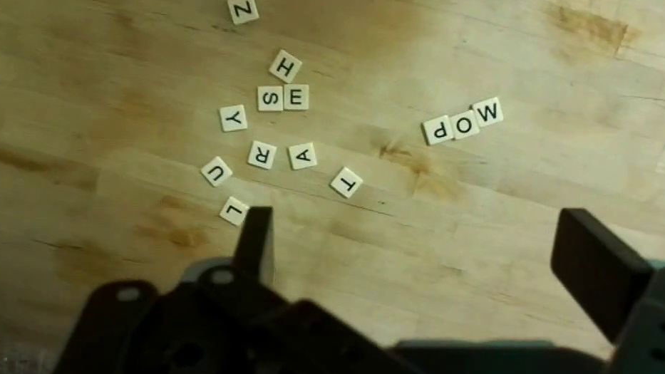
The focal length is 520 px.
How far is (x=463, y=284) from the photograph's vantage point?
16.92 inches

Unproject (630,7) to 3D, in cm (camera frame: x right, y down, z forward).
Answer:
(20.5, -12.4, 36.6)

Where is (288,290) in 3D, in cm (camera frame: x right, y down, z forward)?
(-3.7, 8.6, 43.7)

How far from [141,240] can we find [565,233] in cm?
35.6

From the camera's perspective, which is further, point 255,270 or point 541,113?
point 541,113

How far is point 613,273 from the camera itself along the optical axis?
0.132 metres

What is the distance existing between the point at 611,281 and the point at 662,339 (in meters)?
0.044

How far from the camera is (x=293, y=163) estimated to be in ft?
1.321

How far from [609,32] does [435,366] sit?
0.360 metres

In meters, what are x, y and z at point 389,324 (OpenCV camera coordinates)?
(0.047, 0.115, 0.442)

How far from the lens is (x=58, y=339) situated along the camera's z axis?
45.9 centimetres

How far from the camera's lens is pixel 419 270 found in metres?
0.428

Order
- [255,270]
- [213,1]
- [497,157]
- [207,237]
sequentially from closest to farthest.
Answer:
[255,270], [213,1], [497,157], [207,237]

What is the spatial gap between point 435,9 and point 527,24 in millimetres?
65

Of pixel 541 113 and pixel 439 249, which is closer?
pixel 541 113

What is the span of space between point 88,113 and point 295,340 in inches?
14.66

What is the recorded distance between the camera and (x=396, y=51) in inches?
14.95

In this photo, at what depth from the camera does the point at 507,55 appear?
0.378 meters

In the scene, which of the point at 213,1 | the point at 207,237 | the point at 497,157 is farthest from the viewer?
the point at 207,237

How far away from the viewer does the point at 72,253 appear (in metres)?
0.434

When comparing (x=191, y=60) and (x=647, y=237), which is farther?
(x=647, y=237)

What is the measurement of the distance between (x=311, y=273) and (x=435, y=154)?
5.48 inches

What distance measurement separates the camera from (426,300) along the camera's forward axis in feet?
1.426
